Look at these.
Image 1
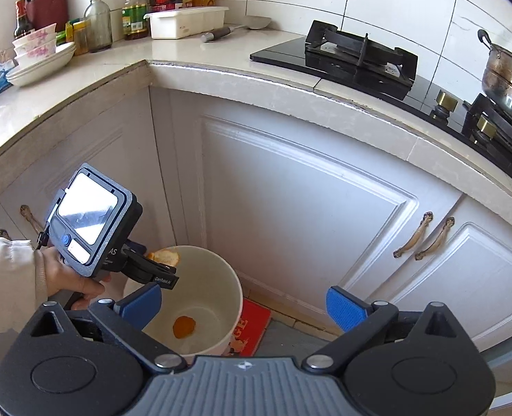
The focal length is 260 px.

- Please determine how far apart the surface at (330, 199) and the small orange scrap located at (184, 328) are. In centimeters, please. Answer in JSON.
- {"result_cm": 51.2}
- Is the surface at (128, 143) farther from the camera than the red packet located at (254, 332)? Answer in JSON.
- {"result": false}
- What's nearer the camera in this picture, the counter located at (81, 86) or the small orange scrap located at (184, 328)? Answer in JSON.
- {"result": "counter"}
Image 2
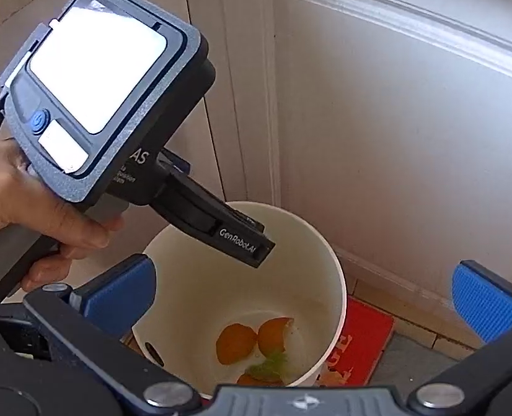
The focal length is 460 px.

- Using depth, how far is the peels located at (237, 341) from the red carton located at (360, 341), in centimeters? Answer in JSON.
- {"result_cm": 21.1}
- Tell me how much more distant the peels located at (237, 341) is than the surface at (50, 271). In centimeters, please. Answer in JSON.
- {"result_cm": 51.4}
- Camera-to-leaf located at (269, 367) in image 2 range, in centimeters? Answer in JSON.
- {"result_cm": 68.9}
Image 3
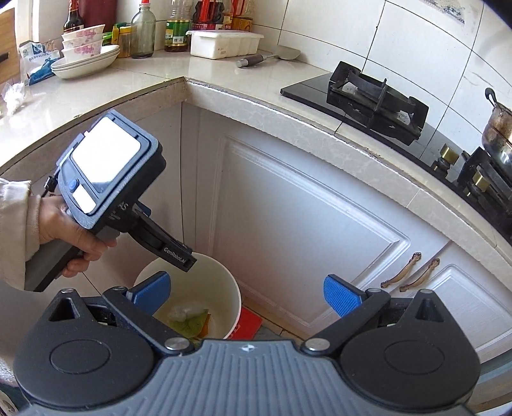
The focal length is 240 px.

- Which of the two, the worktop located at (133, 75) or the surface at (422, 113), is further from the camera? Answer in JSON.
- {"result": "surface at (422, 113)"}
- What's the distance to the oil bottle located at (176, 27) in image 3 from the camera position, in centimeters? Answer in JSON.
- {"result_cm": 49.0}
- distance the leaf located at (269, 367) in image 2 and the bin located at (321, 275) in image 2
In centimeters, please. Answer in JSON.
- {"result_cm": 21.3}
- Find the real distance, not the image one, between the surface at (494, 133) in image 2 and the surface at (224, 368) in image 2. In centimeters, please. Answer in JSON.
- {"result_cm": 51.4}
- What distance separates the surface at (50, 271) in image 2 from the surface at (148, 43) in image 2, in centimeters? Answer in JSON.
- {"result_cm": 11.5}
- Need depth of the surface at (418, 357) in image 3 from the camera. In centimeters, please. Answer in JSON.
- {"result_cm": 4.1}
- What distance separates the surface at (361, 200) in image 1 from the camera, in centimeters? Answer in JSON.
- {"result_cm": 45.0}
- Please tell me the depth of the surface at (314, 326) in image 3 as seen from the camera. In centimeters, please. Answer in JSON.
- {"result_cm": 77.9}
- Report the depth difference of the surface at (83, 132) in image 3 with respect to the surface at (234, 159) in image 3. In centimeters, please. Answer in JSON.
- {"result_cm": -25.5}
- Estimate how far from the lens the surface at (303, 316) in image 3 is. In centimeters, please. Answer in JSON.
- {"result_cm": 77.4}
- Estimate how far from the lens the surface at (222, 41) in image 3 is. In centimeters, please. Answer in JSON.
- {"result_cm": 47.7}
